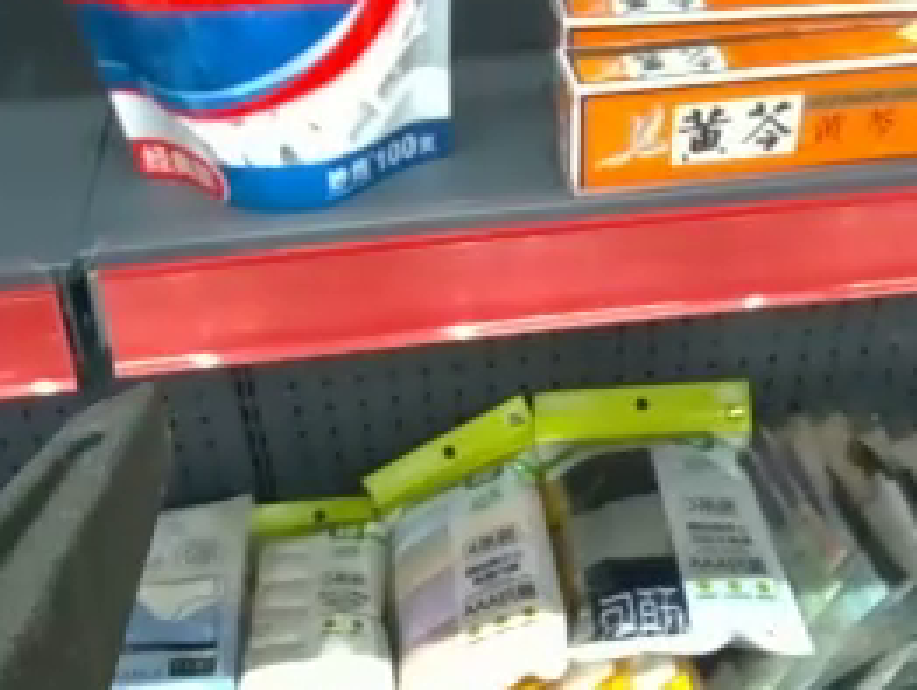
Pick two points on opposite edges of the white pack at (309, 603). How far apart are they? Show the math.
Real span ≈ 8.5 cm
Opposite edges: (254, 605), (384, 601)
Apparent span = √((384 − 254)² + (605 − 601)²) = 130 px
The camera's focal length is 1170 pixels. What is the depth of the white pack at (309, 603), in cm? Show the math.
Distance from the camera = focal length × real span / apparent span = 1170 × 8.5 / 130 = 76.5 cm
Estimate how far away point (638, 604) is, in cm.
69.4
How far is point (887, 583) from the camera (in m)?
0.77
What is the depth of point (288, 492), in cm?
90.6
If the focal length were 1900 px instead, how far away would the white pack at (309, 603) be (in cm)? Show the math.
Distance from the camera = focal length × real span / apparent span = 1900 × 8.5 / 130 = 124.2 cm
